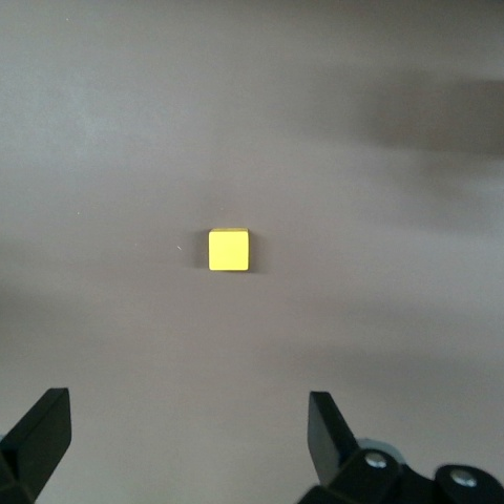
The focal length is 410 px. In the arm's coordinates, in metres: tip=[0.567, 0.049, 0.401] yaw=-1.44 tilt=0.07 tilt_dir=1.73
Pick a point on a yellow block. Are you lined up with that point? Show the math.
Yellow block: at (230, 252)
Going straight down, the gripper lands at: (228, 267)
Gap right in the picture ≈ 0.003 m
Gap up in the picture ≈ 0.019 m
Picture right, in the arm's axes = (cos(yaw), sin(yaw)) = (cos(-1.44), sin(-1.44)) = (0.130, -0.991)
Picture up, in the arm's axes = (-sin(yaw), cos(yaw)) = (0.991, 0.130)
Move = gap right × picture right + gap up × picture up = 0.003 × (0.130, -0.991) + 0.019 × (0.991, 0.130) = (0.019, -0.001) m
New position = tip + move = (0.567, 0.049) + (0.019, -0.001) = (0.586, 0.048) m
Distance to move = √(0.019² + (-0.001)²) = 0.019 m
Lined up (within 0.02 m)? 0.019 < 0.02, so yes
